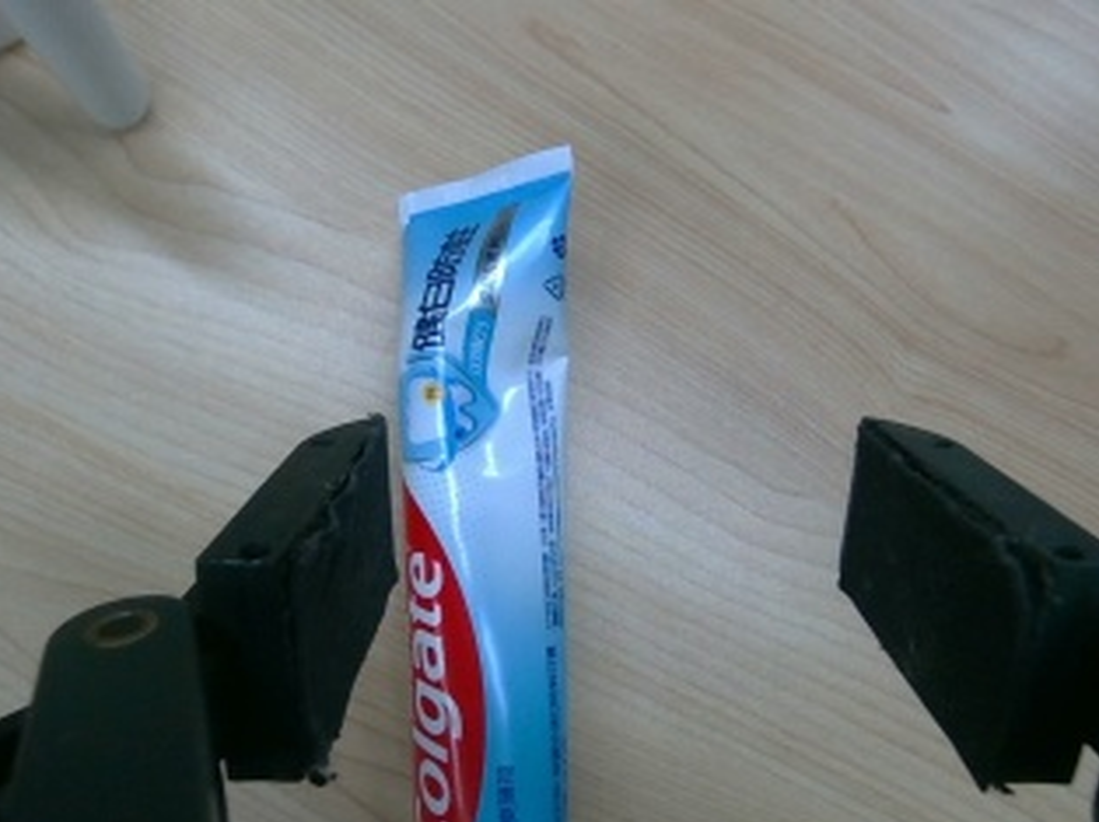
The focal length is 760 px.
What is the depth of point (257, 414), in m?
0.21
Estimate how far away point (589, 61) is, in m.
0.25
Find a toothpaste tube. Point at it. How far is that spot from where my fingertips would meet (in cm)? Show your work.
Where the fingertips would meet: at (615, 463), depth ≈ 11.2 cm
Toothpaste tube: at (481, 222), depth ≈ 20.9 cm
Forward = object depth - fingertip depth = 20.9 - 11.2 = 9.7 cm
Right of the fingertips ≈ -2.9 cm
Down from the fingertips ≈ -6.1 cm
Straight-line distance = √(forward² + right² + down²) = √(9.7² + (-2.9)² + (-6.1)²) = 11.8 cm
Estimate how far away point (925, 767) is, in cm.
23.2
